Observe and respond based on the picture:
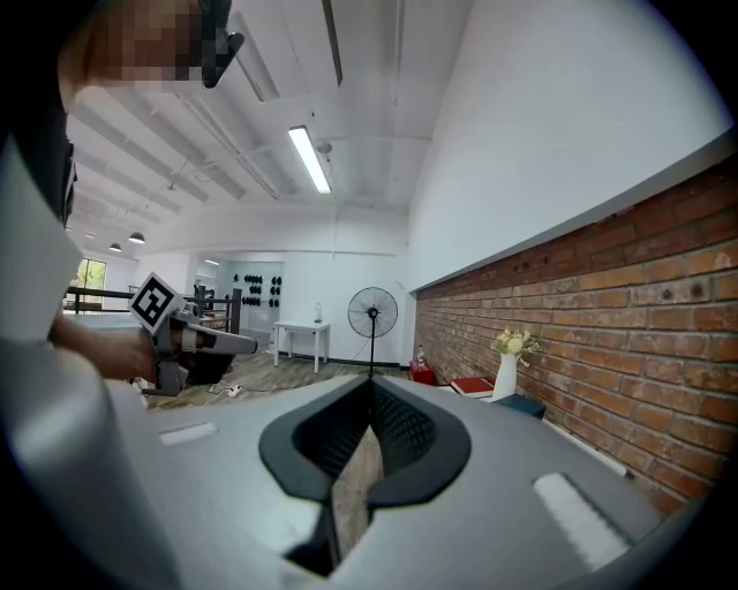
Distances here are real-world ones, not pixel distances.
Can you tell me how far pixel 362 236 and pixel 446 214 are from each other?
7.065 feet

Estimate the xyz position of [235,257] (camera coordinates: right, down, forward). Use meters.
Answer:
(-3.415, -0.780, 3.644)

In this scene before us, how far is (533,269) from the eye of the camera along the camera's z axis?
1.967 ft

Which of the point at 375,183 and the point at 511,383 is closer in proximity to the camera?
the point at 511,383

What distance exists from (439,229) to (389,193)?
1850mm

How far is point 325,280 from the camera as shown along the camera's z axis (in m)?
3.244

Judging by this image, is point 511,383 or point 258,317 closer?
point 511,383

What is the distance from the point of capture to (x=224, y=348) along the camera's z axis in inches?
7.58

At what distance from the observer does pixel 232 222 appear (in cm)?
346.1

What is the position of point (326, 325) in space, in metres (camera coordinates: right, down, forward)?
(-0.810, 0.661, 2.999)

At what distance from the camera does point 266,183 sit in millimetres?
2868

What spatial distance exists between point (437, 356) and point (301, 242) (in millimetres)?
3155

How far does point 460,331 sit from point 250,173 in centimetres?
394.0

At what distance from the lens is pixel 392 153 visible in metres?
1.974

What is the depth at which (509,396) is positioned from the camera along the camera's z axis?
0.518 meters

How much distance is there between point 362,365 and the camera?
10.056 feet

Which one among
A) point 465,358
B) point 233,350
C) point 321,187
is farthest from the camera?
point 321,187

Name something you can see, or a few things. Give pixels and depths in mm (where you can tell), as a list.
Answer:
- vase [504, 375]: 573 mm
- box [522, 403]
